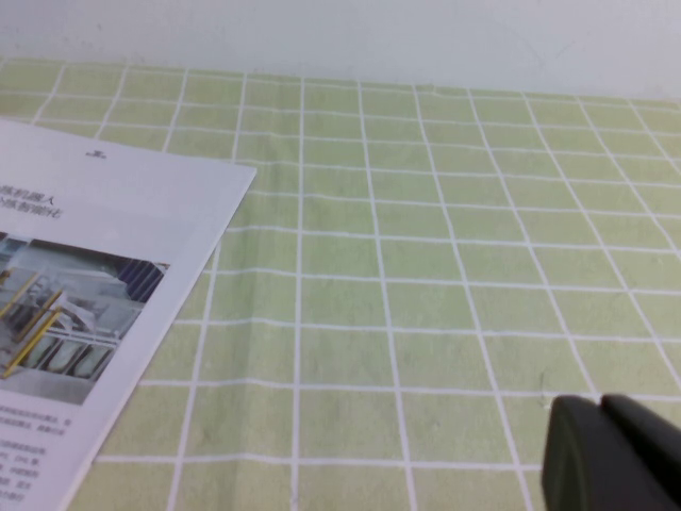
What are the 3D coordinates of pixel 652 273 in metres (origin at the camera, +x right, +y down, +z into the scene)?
(0.189, 0.002, 0.392)

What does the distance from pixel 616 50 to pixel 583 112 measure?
58 millimetres

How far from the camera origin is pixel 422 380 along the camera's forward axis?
0.311 metres

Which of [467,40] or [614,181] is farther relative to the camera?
[467,40]

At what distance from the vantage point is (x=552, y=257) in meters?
0.395

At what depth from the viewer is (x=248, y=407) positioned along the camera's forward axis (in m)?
0.289

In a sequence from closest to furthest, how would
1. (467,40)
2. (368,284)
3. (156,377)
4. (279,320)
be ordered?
(156,377) → (279,320) → (368,284) → (467,40)

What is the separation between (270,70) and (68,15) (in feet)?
0.543

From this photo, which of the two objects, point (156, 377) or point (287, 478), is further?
point (156, 377)

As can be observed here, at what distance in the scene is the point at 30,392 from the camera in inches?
11.22

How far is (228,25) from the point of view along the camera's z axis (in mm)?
524

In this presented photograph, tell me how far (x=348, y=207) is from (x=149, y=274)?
133mm

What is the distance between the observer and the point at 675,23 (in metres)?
0.532

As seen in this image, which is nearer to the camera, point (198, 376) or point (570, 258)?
point (198, 376)

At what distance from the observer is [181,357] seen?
0.308 meters

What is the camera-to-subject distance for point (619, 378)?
32.4 cm

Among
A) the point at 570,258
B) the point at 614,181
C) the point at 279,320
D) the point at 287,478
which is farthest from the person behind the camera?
the point at 614,181

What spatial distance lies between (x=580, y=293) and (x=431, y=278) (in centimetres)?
8.5

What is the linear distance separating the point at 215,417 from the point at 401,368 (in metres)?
0.092

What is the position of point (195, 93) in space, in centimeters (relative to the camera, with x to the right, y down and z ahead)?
(-11.3, -13.9, 51.2)

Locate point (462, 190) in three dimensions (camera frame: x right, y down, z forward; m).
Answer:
(0.085, -0.054, 0.442)

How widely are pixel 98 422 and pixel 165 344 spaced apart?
0.164 ft

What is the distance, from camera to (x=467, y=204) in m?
0.430
